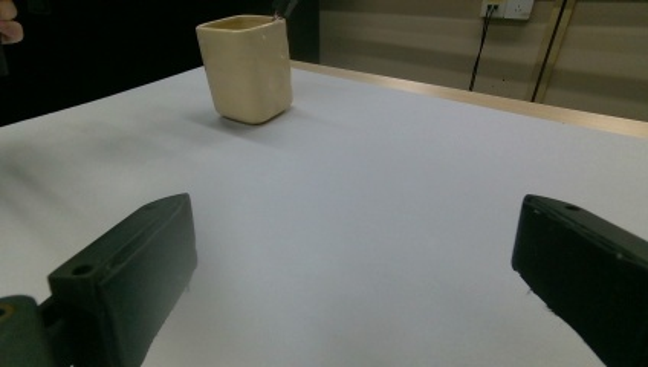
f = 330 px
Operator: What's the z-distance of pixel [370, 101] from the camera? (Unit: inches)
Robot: around 17.6 in
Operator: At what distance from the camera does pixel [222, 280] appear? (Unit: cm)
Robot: around 21.8 cm
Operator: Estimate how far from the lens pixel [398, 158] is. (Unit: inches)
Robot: around 13.0 in
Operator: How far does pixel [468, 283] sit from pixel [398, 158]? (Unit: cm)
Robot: around 15.3 cm
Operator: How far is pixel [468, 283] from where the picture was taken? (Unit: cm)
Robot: around 20.5 cm
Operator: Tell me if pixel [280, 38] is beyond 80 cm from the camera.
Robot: no
